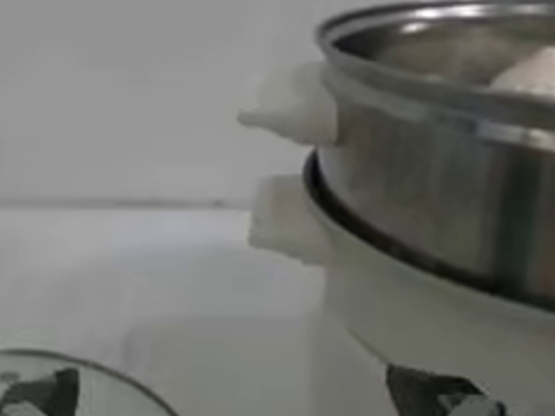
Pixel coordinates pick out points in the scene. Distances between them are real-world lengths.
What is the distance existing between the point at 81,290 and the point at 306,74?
30.5 cm

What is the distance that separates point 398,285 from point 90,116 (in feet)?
1.585

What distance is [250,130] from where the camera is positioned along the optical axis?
73.7 centimetres

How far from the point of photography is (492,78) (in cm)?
47.8

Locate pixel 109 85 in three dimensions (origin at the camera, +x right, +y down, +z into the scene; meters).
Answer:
(-0.159, -0.115, 0.717)

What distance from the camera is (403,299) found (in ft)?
1.046

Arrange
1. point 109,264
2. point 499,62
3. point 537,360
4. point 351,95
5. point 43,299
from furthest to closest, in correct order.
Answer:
point 109,264 → point 43,299 → point 499,62 → point 351,95 → point 537,360

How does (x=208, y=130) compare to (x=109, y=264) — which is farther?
(x=208, y=130)

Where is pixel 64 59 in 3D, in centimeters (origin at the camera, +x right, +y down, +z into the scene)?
(-20.0, -13.8, 70.7)

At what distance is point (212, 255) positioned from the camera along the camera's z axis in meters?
0.657

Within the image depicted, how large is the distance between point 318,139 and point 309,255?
5.5 centimetres

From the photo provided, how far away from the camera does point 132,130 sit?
0.734 metres

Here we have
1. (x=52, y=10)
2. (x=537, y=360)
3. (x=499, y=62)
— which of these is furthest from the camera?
(x=52, y=10)

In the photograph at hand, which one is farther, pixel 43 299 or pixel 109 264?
pixel 109 264

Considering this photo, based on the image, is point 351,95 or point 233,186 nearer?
point 351,95

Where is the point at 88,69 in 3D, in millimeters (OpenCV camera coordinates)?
(-178, -130, 711)

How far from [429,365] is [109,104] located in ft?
1.599

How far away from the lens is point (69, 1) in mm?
689

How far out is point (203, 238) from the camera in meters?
0.687

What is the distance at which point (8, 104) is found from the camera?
72.0 cm

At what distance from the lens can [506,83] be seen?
18.46 inches

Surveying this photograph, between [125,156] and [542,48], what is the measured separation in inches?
15.91

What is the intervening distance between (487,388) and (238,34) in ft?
1.554
